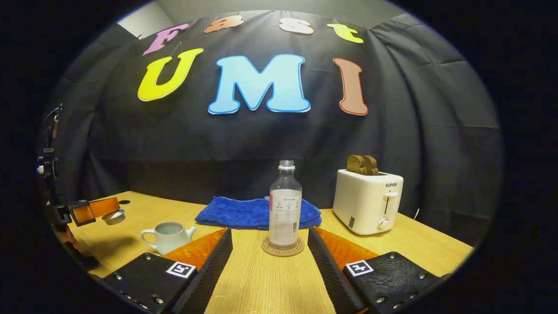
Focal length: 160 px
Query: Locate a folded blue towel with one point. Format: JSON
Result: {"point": [243, 213]}
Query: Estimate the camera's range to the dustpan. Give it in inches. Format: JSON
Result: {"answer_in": null}
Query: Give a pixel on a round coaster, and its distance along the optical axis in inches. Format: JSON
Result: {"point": [282, 247], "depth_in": 9.6}
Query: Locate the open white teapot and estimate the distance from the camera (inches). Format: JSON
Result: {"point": [168, 235], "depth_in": 6.5}
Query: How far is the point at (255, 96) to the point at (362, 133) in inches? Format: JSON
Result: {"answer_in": 16.4}
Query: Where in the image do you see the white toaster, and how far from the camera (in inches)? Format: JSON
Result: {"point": [367, 201], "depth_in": 10.9}
